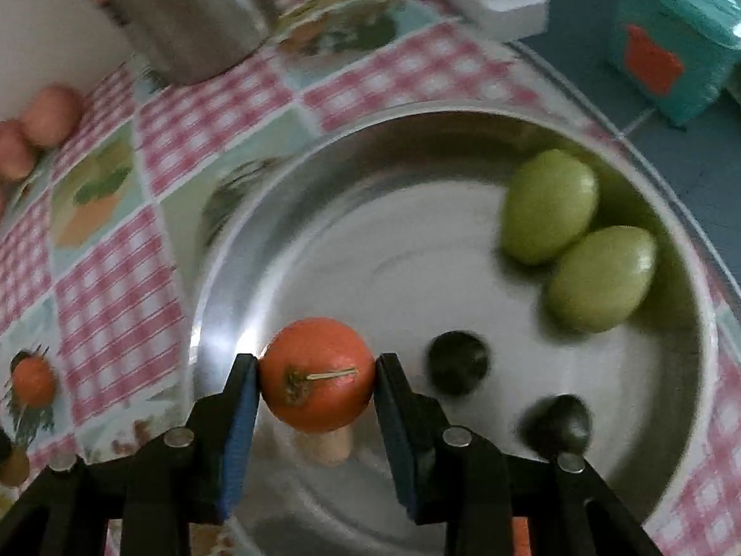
[request] In the camera image, which way does the gripper travel when it goes straight from the steel kettle over to the orange fruit near (315,371): right or left?
[reply] right
[request] Suppose the orange fruit near (315,371) and the steel kettle were aligned directly in front of the lens, one behind the other. Which would hide the other, the steel kettle or the orange fruit near (315,371)?
[reply] the orange fruit
[request] Counting sideways only, which of the orange fruit near (315,371) or the steel kettle sits farther from the left side of the frame?
[reply] the orange fruit
[request] With pixel rows counted downward from the top edge, which has the smaller row number, the steel kettle or the orange fruit near (315,371)?
[reply] the steel kettle
[request] With y growing downward, would a filter keeping objects whose y is smaller than the y of the orange fruit near (315,371) keep the steel kettle?
[reply] yes
[request] Assuming identical actual sizes, which would cover more pixels: the steel kettle or the orange fruit near (315,371)?
[reply] the orange fruit
